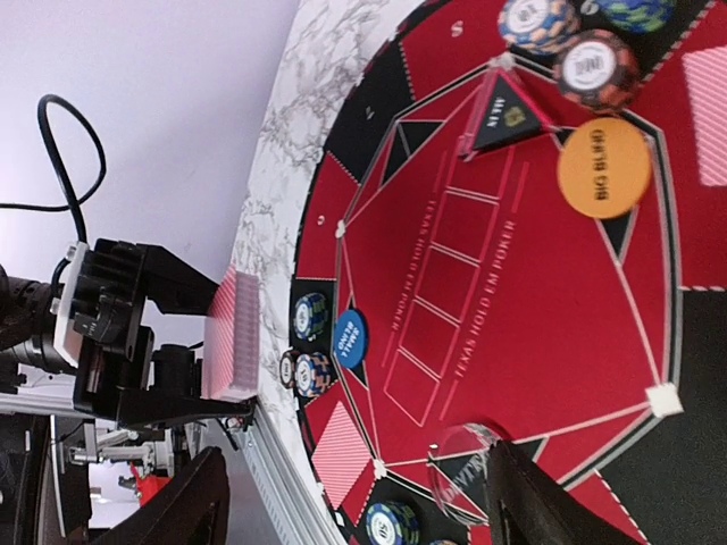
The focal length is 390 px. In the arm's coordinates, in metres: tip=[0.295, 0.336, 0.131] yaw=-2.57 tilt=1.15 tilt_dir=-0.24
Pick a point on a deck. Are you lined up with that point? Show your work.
Deck: pixel (233, 335)
Where the gripper would land, going straight down: (569, 415)
Gap right in the picture: about -0.097 m
Gap up in the picture: about 0.043 m
Picture right, in the arm's axes = (cos(yaw), sin(yaw)) = (cos(-2.57), sin(-2.57)) = (-0.841, -0.541)
Picture up, in the arm's axes = (-sin(yaw), cos(yaw)) = (0.541, -0.841)
Move = gap right * picture right + gap up * picture up = -0.097 * (-0.841, -0.541) + 0.043 * (0.541, -0.841) = (0.105, 0.016) m
Goal = tip + move = (0.295, 0.336) + (0.105, 0.016) = (0.400, 0.352) m
Distance to move = sqrt(0.105^2 + 0.016^2) = 0.106 m
Lined up (within 0.02 m)? 0.106 >= 0.02, so no
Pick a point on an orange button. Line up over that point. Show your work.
Orange button: pixel (604, 167)
Where the gripper would land, going straight down: (569, 415)
Gap right in the picture: about 0.039 m
Gap up in the picture: about 0.108 m
Picture right, in the arm's axes = (cos(yaw), sin(yaw)) = (cos(-2.57), sin(-2.57)) = (-0.841, -0.541)
Picture up, in the arm's axes = (-sin(yaw), cos(yaw)) = (0.541, -0.841)
Move = gap right * picture right + gap up * picture up = 0.039 * (-0.841, -0.541) + 0.108 * (0.541, -0.841) = (0.026, -0.112) m
Goal = tip + move = (0.295, 0.336) + (0.026, -0.112) = (0.321, 0.224) m
Distance to move = sqrt(0.026^2 + (-0.112)^2) = 0.115 m
Lined up already (within 0.02 m)? 0.115 >= 0.02, so no
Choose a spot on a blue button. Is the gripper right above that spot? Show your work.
Blue button: pixel (350, 338)
Where the gripper would land, going straight down: (569, 415)
Gap right in the picture: about -0.183 m
Gap up in the picture: about 0.055 m
Picture right, in the arm's axes = (cos(yaw), sin(yaw)) = (cos(-2.57), sin(-2.57)) = (-0.841, -0.541)
Picture up, in the arm's axes = (-sin(yaw), cos(yaw)) = (0.541, -0.841)
Move = gap right * picture right + gap up * picture up = -0.183 * (-0.841, -0.541) + 0.055 * (0.541, -0.841) = (0.184, 0.053) m
Goal = tip + move = (0.295, 0.336) + (0.184, 0.053) = (0.479, 0.389) m
Distance to move = sqrt(0.184^2 + 0.053^2) = 0.191 m
Lined up (within 0.02 m)? 0.191 >= 0.02, so no
